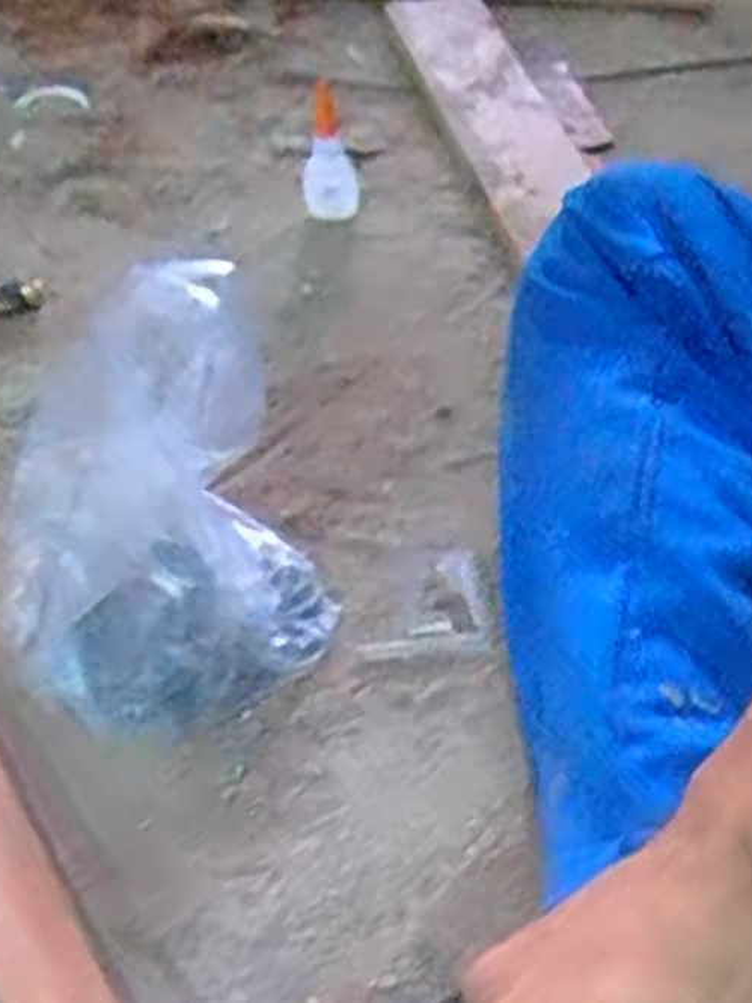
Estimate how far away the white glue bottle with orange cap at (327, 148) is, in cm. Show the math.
Endpoints: (318, 78), (342, 221)
Physical size ~ 9.1 cm
Apparent size = sqrt((342 - 318)**2 + (221 - 78)**2) = 145 px
Focal length ~ 1170 px
Distance from the camera = focal length * physical size / apparent size = 1170 * 9.1 / 145 = 73.4 cm
